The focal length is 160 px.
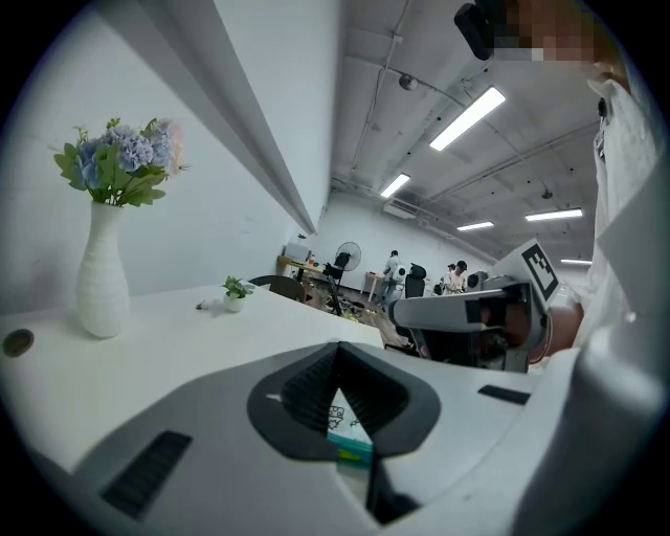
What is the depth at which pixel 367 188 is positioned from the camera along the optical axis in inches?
160.75

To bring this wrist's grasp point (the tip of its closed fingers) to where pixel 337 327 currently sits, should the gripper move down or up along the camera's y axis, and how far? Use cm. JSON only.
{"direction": "down", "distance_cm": 13.2}

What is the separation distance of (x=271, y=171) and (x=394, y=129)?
2284 millimetres

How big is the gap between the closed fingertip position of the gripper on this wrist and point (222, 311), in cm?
38.1

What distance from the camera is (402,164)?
2.764m

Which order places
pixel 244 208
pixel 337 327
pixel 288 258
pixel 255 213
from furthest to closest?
pixel 288 258
pixel 255 213
pixel 244 208
pixel 337 327

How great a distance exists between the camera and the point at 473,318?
0.309 feet

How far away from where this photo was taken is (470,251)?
4.778 m

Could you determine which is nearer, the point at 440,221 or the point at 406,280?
the point at 406,280

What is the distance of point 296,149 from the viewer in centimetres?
97.4

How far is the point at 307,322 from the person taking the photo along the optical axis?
0.449m

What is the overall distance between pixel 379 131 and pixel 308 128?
1.862 metres

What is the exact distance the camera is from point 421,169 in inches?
108.64

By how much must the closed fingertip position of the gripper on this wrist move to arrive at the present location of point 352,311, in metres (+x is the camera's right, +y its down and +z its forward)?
(0.324, 0.774, 2.852)

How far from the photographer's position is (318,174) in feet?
6.703

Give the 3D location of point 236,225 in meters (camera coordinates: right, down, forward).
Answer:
(-0.598, -0.259, 0.855)

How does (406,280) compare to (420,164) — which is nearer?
(406,280)

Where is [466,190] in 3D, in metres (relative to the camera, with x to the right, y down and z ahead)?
(2.979, -1.780, 2.769)

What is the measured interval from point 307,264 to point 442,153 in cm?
302.1

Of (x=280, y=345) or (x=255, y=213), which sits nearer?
(x=280, y=345)

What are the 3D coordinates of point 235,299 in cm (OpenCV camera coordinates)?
(-24.9, 7.9, 35.5)

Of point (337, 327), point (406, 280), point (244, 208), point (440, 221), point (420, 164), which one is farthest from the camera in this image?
point (440, 221)

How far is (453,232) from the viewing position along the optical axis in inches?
176.89

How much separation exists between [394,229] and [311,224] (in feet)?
9.379

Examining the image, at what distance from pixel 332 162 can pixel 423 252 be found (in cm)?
382.2

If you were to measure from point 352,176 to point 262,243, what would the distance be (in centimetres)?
344.5

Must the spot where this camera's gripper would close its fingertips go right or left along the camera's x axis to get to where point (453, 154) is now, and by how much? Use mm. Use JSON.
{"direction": "right", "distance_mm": 2070}
